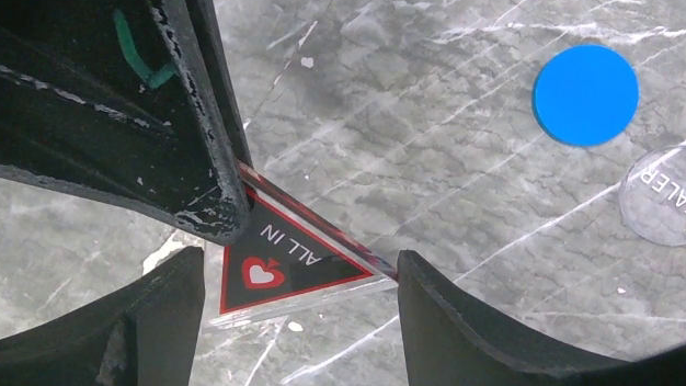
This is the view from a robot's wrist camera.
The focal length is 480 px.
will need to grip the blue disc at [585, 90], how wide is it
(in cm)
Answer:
I'd put it at 5.1 cm.
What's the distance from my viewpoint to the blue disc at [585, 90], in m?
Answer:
0.237 m.
